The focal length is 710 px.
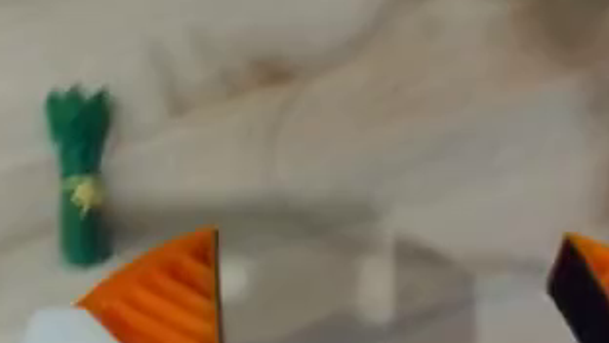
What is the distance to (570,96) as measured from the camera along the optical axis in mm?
433

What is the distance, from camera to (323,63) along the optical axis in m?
0.416

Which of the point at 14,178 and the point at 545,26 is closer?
the point at 14,178

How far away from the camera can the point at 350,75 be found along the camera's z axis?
417 mm

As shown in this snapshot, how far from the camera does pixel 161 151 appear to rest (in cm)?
39.5

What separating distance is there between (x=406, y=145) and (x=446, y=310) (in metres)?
0.096

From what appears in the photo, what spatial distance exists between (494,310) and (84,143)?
0.245 m

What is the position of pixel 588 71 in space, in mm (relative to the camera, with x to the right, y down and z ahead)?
(161, -56, 437)

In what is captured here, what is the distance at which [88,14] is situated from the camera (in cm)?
40.1

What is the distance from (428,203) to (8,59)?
25.0 cm

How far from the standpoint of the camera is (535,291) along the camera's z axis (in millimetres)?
415

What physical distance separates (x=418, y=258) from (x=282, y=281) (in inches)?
3.08

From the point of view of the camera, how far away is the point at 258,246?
0.396 metres

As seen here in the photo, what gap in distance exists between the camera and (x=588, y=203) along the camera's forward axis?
0.425 m

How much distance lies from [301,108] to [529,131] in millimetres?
131

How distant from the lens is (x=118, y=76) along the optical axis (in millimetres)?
398

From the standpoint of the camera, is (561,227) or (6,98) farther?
(561,227)

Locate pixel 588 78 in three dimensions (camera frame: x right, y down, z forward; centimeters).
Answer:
(16.1, -5.2, 43.6)

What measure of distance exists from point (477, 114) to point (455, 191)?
47 mm

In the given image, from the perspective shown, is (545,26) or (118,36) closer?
(118,36)

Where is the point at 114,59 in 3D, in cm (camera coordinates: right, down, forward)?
(-10.8, -6.4, 39.9)
